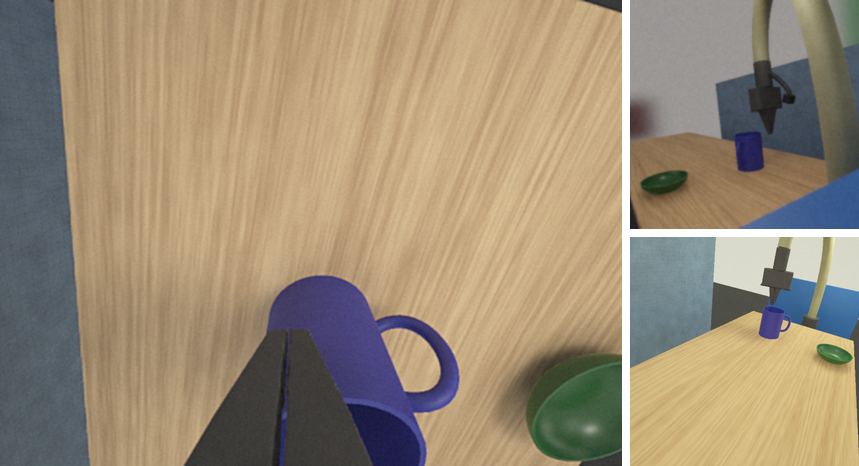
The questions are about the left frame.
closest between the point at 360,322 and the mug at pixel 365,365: the mug at pixel 365,365
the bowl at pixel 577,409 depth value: 27.9cm
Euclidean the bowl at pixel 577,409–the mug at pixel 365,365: 30.3cm
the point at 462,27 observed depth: 16.7cm
